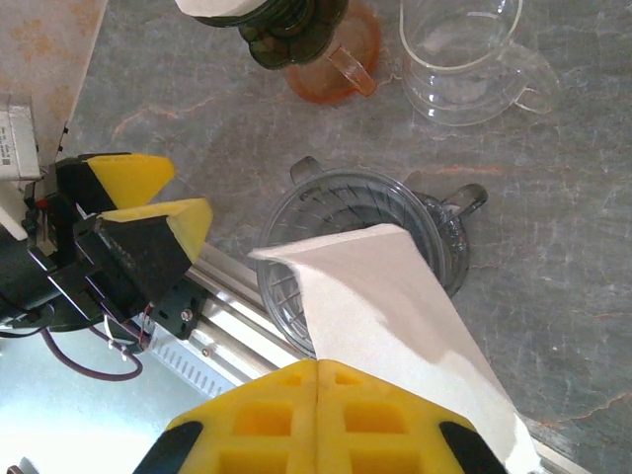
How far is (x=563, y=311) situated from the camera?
309mm

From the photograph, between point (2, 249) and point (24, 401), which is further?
point (24, 401)

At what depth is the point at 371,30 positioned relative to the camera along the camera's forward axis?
0.37 m

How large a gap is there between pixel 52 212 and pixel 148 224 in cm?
8.5

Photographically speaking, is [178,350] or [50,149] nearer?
[178,350]

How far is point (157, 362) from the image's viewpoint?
492 millimetres

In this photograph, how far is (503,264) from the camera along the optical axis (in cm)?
32.8

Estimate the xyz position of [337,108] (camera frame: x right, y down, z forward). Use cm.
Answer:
(1.8, -12.8, 39.3)

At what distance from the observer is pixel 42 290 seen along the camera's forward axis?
236 mm

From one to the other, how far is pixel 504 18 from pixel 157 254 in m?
0.34

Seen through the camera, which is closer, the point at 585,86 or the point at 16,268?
the point at 16,268

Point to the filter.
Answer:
[390, 301]

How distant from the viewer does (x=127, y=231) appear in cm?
20.8

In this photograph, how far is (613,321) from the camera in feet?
0.97

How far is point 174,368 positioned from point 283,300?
1.061ft

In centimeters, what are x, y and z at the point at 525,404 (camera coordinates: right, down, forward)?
(17.2, 14.2, 31.9)

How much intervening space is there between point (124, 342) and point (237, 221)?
0.23 m

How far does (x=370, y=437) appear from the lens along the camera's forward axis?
59 mm

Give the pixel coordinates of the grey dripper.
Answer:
(331, 203)
